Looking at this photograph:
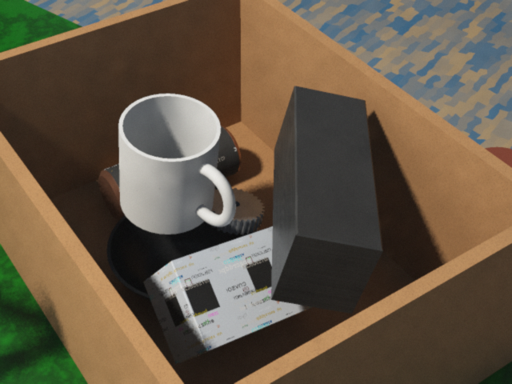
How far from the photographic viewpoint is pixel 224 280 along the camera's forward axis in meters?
0.601

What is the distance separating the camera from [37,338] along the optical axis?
679 millimetres

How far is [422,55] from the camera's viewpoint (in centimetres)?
215.9

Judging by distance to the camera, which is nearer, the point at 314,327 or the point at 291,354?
the point at 291,354

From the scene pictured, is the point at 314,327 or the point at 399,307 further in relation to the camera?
the point at 314,327

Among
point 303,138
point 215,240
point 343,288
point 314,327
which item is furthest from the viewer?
point 215,240

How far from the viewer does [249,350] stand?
0.669 meters

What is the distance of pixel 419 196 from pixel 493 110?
4.574ft

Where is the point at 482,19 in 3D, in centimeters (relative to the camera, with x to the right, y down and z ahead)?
(64.2, -48.8, 229.9)

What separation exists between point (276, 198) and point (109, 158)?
24.1 cm

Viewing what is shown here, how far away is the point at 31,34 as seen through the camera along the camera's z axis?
103.4 centimetres

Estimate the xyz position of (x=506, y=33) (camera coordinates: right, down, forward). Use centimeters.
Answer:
(69.2, -43.9, 224.6)

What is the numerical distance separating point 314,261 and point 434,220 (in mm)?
160

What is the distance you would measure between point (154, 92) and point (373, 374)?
0.394 meters

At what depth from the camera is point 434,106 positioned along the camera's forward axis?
6.527 ft

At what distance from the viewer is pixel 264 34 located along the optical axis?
2.571 feet

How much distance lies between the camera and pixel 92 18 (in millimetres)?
2287

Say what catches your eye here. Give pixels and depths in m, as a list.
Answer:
- box (217, 295): 0.594 m
- mug (174, 182): 0.635 m
